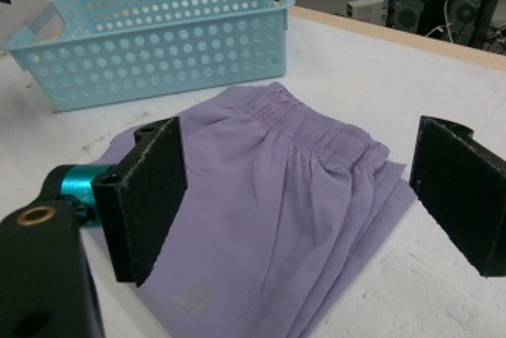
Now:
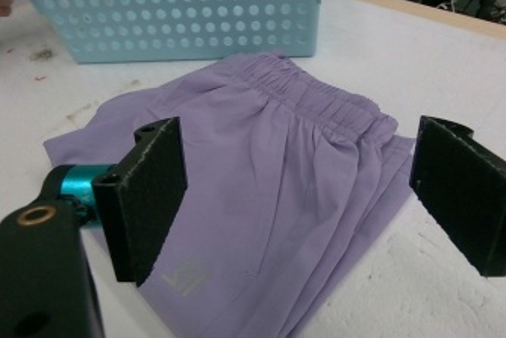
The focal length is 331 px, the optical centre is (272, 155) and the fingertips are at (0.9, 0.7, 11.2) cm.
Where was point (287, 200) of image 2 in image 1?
[286, 224]
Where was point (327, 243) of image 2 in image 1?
[324, 264]
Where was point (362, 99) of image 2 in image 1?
[355, 128]
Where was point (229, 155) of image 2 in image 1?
[232, 182]
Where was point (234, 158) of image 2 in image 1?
[236, 185]
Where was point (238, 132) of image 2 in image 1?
[241, 161]
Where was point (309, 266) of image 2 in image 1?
[307, 285]
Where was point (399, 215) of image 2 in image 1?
[391, 237]
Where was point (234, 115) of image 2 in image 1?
[237, 146]
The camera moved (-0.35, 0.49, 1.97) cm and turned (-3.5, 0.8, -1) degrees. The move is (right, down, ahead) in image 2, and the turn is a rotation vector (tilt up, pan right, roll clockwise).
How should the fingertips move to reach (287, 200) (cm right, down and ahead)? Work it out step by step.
Match in image 1: (286, 224)
Lens distortion: small
With the camera's turn undone = (286, 224) rotated by (3.5, -0.8, 1) degrees = (280, 203)
Parallax in x = 280 - 287 = -7 px, too small to triangulate
Depth by eye ≈ 21.6 cm
Right of the camera = (x - centre x) · depth / focal length = (287 - 272) · 21.6 / 331 = 1.0 cm
Down from the camera = (y - centre y) · depth / focal length = (200 - 155) · 21.6 / 331 = 2.9 cm
Offset = (right, down, depth) - fingertips = (1.0, 2.9, 21.6) - (0.9, 0.7, 11.2) = (0.1, 2.2, 10.4) cm
Would the fingertips close on that exact spot? no
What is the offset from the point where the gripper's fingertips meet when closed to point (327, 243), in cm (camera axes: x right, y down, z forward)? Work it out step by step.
Match in image 1: (324, 264)
Lens distortion: small, but there's too little parallax to triangulate reliably
Depth by eye ≈ 18.8 cm
Right of the camera = (x - centre x) · depth / focal length = (327 - 272) · 18.8 / 331 = 3.1 cm
Down from the camera = (y - centre y) · depth / focal length = (243 - 155) · 18.8 / 331 = 5.0 cm
Offset = (right, down, depth) - fingertips = (3.1, 5.0, 18.8) - (0.9, 0.7, 11.2) = (2.2, 4.3, 7.6) cm
Would the fingertips close on that exact spot? no
